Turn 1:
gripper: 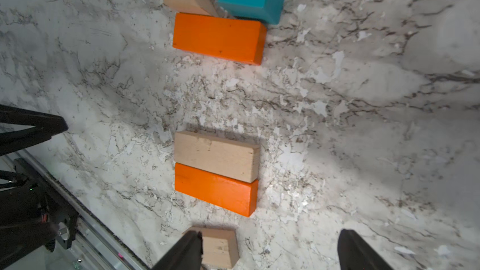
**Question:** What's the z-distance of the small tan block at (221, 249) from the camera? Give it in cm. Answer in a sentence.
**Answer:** The range from the camera to the small tan block at (221, 249) is 18.3 cm.

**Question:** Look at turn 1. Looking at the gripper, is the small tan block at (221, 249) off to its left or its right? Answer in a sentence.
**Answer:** To line up with the small tan block at (221, 249), the gripper must shift left.

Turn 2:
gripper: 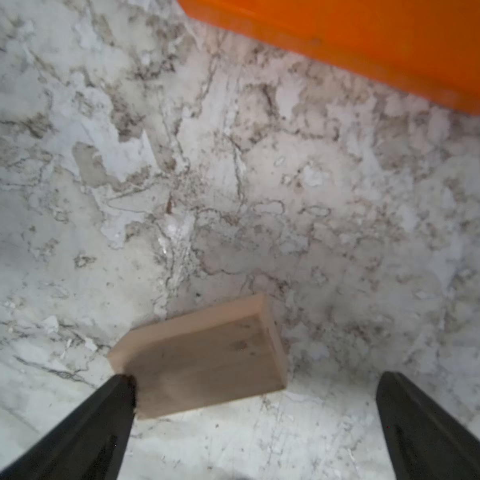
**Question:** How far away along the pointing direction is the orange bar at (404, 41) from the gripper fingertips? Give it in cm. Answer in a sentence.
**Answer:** For the fingertips to be even with the orange bar at (404, 41), the arm must advance 1.3 cm.

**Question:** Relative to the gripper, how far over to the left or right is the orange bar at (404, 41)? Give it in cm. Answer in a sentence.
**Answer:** Seen from the wrist camera, the orange bar at (404, 41) is offset from the fingertips by 3.5 cm right.

